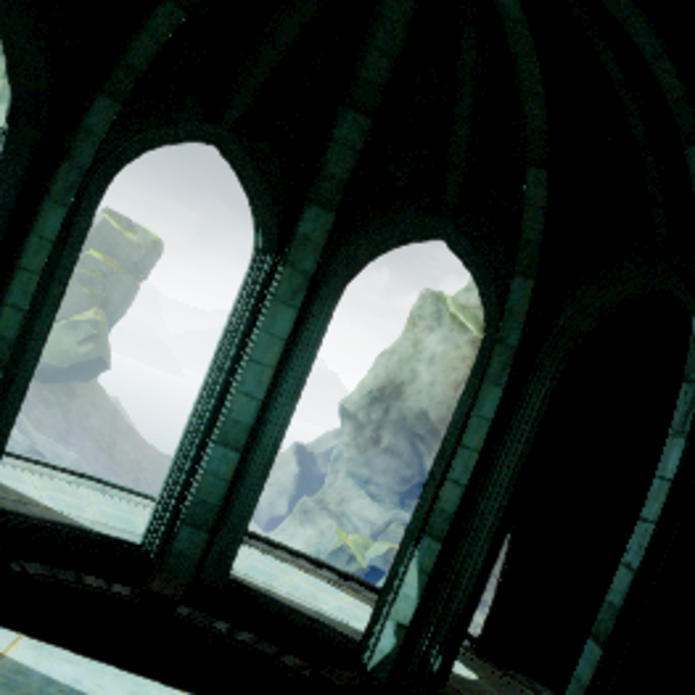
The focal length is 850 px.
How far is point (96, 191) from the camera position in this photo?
36.4ft

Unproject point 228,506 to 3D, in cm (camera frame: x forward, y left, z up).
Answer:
(1171, 166, -228)

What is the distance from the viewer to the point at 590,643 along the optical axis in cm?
777

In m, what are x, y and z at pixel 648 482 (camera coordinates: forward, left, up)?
(13.13, -4.78, -2.20)

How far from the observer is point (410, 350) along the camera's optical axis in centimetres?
5857

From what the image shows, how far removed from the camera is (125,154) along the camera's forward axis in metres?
11.2

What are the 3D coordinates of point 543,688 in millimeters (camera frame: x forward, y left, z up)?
(12892, -3123, -5483)

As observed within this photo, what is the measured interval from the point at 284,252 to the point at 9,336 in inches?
145

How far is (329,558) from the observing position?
150 ft

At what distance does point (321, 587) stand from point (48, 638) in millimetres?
4843

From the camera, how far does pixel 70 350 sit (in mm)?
75256

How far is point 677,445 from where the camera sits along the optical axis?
7711 mm

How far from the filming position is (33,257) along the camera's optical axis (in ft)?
34.0

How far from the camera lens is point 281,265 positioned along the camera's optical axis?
38.3ft
